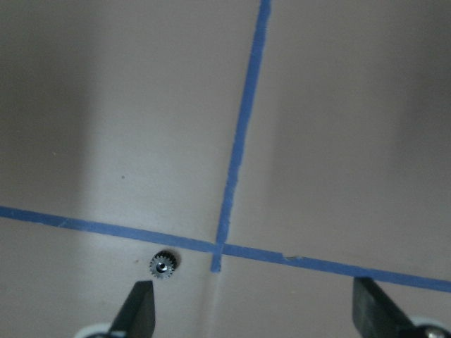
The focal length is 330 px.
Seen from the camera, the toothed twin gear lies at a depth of 28.0 cm.
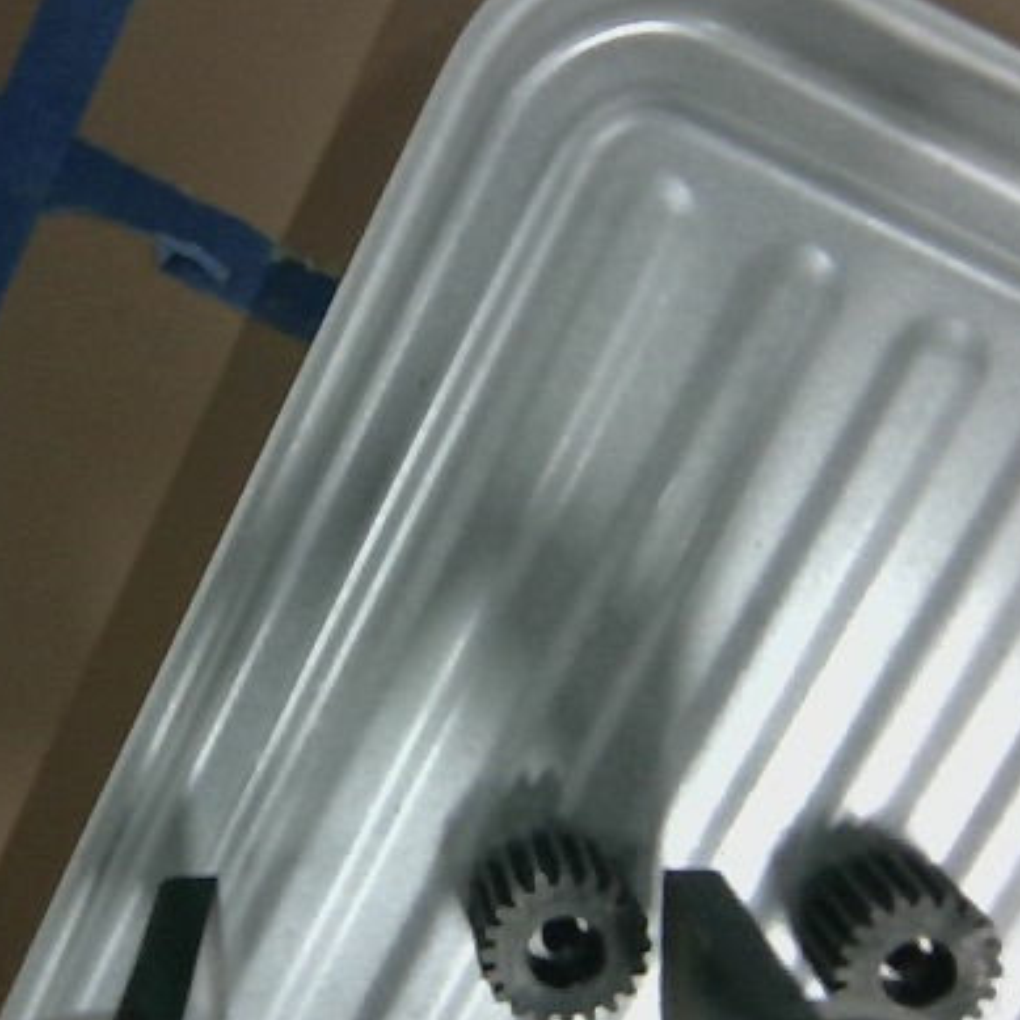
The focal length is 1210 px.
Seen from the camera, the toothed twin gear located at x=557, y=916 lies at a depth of 15.1 cm.
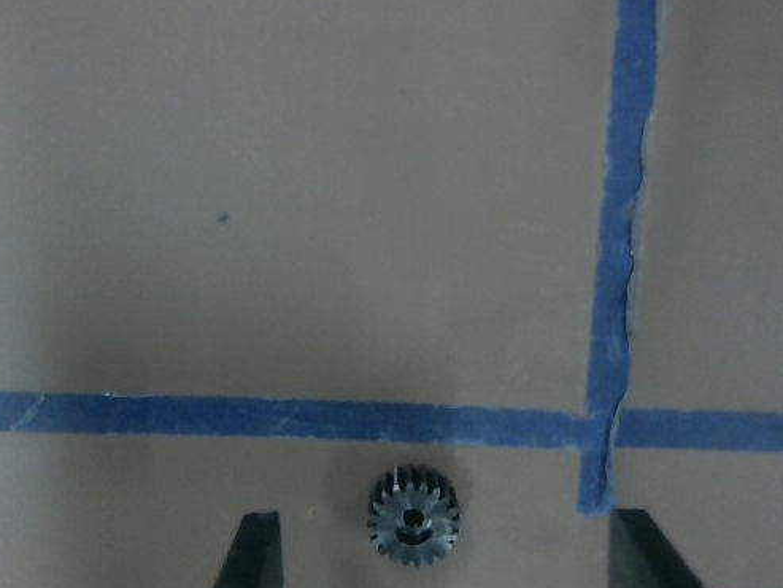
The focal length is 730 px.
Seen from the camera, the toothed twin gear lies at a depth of 17.6 cm.
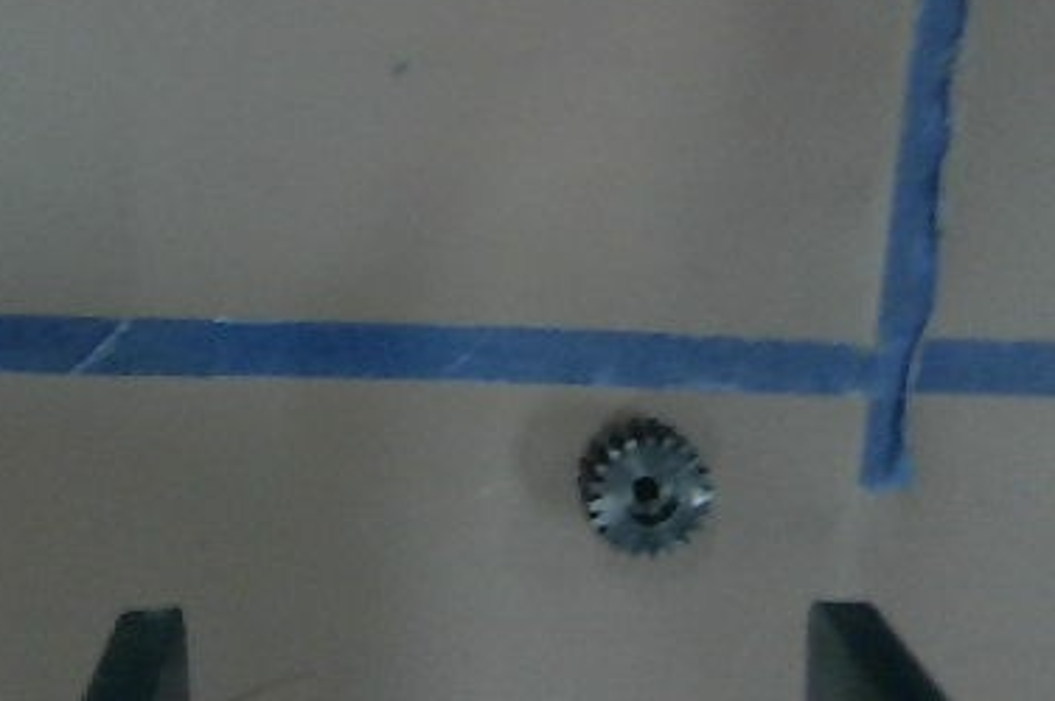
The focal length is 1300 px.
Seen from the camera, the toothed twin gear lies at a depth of 22.7 cm.
